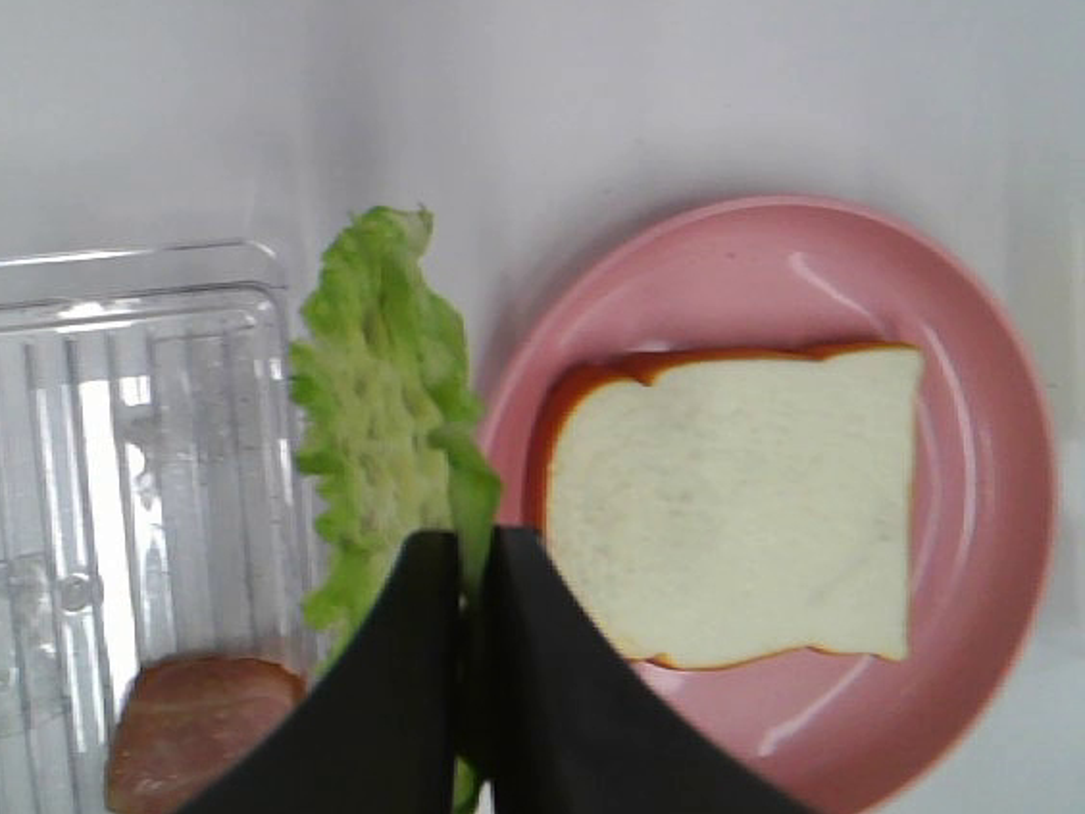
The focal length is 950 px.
To fit around the bread slice, the fingers should spread thirteen centimetres.
In the real scene, the pink plate at pixel (x=783, y=274) and the bread slice at pixel (x=720, y=495) are separated by eight centimetres, point to point.
Along the camera's viewing axis, the bread slice is thirty centimetres out.
